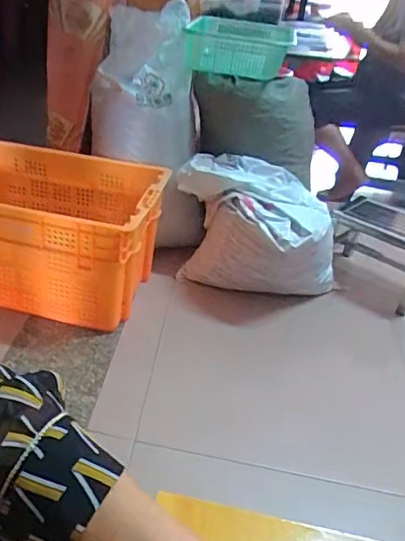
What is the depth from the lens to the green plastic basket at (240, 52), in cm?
136.2
